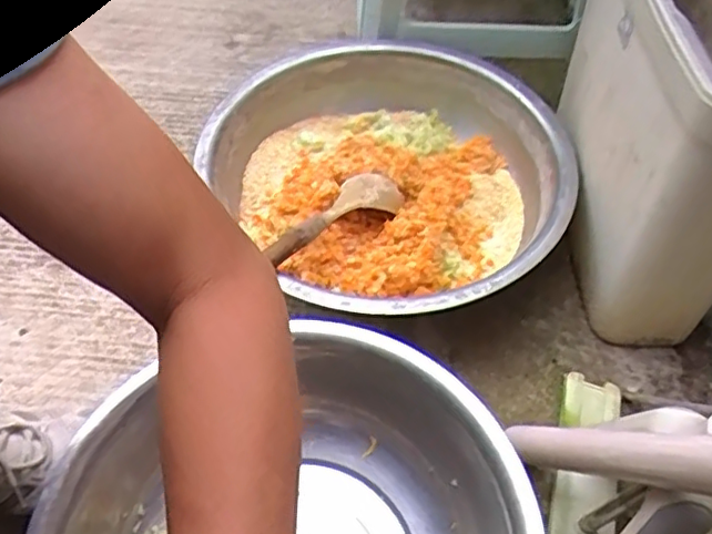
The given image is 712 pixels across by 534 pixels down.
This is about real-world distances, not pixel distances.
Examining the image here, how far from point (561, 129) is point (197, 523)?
0.64m

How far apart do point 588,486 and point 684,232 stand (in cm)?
23.4

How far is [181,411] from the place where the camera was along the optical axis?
0.30 meters

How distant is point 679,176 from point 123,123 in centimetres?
39.0

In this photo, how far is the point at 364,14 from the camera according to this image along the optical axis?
87.0cm

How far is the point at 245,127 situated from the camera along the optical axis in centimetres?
78.2

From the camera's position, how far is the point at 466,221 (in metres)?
0.75

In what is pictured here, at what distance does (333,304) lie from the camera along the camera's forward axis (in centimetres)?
62.2

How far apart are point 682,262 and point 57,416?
569mm

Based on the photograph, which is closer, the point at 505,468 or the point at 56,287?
the point at 505,468

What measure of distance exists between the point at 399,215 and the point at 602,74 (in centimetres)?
23.6

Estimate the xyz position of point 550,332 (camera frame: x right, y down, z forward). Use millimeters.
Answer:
(203, 69, 711)

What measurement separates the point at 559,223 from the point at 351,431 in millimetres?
279

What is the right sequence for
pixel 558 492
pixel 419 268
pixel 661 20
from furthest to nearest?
pixel 419 268, pixel 558 492, pixel 661 20

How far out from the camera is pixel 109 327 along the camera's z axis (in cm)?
69.4

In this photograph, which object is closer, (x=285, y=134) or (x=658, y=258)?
(x=658, y=258)

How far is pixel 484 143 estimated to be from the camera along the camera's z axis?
2.681ft

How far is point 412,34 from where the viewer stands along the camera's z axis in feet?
2.75

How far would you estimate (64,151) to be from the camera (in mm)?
271

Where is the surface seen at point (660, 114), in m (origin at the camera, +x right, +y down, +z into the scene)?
(0.241, -0.121, 0.540)

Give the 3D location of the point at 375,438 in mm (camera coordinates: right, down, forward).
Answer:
(18, 156, 621)

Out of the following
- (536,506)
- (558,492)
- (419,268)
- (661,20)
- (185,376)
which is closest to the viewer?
(185,376)

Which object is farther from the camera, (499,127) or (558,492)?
(499,127)
